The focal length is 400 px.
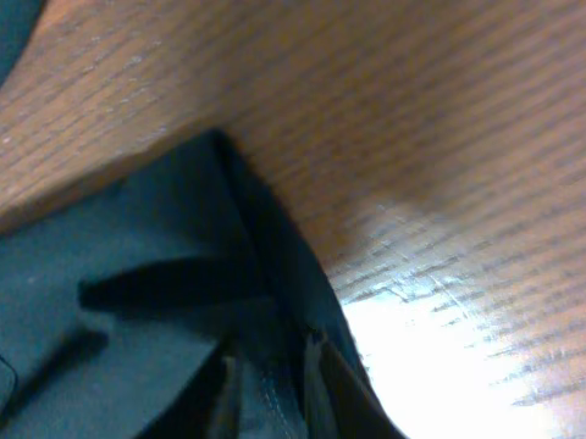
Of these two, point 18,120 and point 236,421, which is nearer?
point 236,421

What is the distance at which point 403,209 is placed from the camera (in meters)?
0.10

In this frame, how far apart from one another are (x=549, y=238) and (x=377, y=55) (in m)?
0.06

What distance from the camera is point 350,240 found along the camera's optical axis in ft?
0.34

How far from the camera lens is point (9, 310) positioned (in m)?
0.12

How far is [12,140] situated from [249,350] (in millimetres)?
90

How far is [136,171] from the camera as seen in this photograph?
0.10 m

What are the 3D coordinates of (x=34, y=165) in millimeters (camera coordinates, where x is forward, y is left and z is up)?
(109, 74, 16)

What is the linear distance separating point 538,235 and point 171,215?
0.09m

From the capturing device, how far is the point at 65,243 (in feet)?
0.36

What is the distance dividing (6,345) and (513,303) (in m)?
0.15

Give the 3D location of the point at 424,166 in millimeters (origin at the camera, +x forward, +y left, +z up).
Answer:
(97, -32, 13)

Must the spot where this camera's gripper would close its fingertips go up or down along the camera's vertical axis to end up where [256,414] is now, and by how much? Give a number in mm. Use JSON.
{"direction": "down", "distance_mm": 25}

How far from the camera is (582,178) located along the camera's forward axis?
0.307 ft

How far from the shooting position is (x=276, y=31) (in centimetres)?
9.2

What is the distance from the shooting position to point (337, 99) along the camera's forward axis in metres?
0.10

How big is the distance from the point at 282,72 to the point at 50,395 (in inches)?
4.93

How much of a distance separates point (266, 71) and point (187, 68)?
0.02m

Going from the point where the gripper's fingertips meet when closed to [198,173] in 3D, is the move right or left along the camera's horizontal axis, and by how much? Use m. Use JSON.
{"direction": "left", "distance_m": 0.020}

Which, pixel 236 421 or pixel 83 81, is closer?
pixel 236 421

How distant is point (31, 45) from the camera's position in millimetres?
99

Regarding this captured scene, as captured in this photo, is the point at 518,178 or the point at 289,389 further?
the point at 289,389

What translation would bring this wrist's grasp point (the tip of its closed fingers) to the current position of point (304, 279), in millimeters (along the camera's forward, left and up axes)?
(12, -8, 18)

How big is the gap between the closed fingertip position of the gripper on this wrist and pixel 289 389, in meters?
0.03

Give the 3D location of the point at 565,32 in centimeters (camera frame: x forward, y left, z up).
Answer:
(8.5, -5.7, 3.9)
